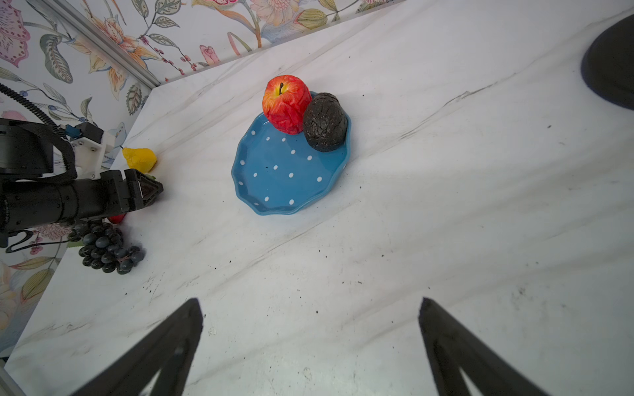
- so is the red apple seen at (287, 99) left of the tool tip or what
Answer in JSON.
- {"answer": true}
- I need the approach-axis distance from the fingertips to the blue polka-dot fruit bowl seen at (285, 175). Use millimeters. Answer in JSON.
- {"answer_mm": 238}
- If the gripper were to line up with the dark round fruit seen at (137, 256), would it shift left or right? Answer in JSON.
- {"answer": "left"}
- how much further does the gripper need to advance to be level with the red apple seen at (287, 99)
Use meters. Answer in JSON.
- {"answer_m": 0.252}
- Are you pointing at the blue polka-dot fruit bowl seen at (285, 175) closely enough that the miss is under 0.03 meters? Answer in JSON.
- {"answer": false}
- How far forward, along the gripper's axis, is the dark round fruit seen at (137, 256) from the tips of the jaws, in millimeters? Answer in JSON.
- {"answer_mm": 236}
